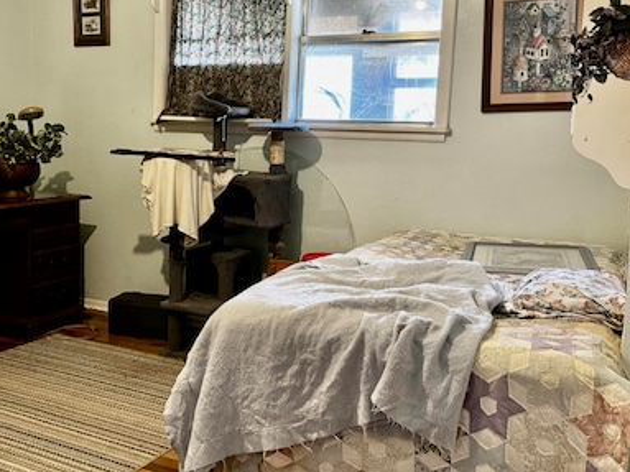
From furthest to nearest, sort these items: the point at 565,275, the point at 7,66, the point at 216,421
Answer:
the point at 7,66 → the point at 565,275 → the point at 216,421

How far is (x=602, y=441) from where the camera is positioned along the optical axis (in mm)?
1675

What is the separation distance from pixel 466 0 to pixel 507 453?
235 cm

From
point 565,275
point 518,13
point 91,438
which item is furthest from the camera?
point 518,13

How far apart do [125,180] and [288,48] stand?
1.30 m

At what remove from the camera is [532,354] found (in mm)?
1741

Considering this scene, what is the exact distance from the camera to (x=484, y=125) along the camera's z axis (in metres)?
3.49

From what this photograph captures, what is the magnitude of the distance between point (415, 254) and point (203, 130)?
1.68 m

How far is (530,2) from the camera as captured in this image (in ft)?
11.0

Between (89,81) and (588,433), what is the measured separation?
3.55 meters

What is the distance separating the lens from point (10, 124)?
3.81 m

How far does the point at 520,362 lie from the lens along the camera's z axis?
1733 mm

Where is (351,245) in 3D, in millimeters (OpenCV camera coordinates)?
(179, 49, 3806)

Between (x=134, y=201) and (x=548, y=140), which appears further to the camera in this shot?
(x=134, y=201)

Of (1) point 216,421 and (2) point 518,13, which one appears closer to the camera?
(1) point 216,421

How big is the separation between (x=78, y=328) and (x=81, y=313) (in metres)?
0.16

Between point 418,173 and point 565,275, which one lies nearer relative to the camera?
point 565,275

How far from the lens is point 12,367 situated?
3425mm

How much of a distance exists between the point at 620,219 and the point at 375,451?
1.98 meters

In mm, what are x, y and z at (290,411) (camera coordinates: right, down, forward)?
(-65, 444, 1886)

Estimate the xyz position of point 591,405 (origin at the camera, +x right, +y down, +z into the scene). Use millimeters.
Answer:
(591, 364, 1682)

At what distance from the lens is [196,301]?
367 cm

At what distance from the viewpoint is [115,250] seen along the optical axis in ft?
14.5
